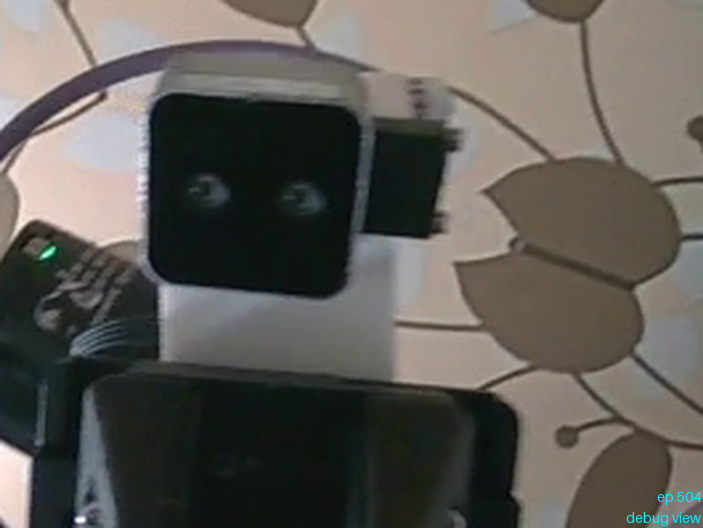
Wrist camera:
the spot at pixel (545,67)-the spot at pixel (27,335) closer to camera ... spot at pixel (27,335)
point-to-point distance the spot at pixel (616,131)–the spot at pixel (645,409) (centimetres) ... 19.5
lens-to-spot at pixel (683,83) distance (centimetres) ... 73.2
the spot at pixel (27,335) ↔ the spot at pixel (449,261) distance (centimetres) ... 47.9
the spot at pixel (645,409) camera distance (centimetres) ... 75.8
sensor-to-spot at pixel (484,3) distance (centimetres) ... 73.2
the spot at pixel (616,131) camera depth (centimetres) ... 73.8
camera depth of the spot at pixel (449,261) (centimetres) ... 75.3
